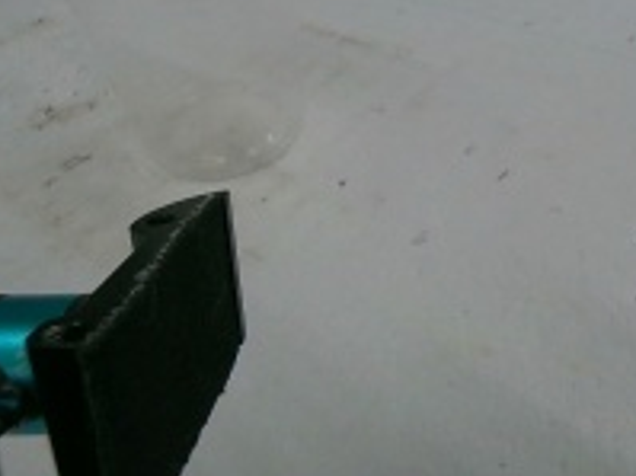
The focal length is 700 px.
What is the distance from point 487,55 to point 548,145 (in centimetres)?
5.4

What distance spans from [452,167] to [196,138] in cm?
7.0

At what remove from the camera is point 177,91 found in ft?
0.602

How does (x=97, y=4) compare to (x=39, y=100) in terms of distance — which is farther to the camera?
(x=39, y=100)

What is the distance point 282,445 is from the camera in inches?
5.55

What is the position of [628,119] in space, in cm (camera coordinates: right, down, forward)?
(9.3, -3.5, 19.5)

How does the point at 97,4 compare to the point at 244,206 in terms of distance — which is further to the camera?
the point at 244,206

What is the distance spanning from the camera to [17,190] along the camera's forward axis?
0.703 feet

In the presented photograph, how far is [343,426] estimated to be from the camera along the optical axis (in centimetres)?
14.1

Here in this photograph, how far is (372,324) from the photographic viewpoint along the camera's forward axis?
0.158m

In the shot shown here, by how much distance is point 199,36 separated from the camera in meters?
0.172

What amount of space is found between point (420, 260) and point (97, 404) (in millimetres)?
112

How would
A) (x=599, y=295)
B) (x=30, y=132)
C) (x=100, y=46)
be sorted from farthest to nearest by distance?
(x=30, y=132) > (x=100, y=46) > (x=599, y=295)

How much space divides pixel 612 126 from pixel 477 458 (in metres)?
0.113

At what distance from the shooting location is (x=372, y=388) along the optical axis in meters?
0.146

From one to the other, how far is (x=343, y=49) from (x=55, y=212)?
0.357ft

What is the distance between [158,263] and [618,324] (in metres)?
0.106

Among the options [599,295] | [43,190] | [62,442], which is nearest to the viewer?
[62,442]

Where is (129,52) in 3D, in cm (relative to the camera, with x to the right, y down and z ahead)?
(-4.5, -4.6, 17.7)

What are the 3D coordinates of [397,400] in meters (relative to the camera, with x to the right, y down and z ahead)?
(0.017, 0.033, 0.143)

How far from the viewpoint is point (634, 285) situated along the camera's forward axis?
15.2 centimetres

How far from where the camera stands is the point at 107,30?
6.88 inches

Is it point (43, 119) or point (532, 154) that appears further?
point (43, 119)
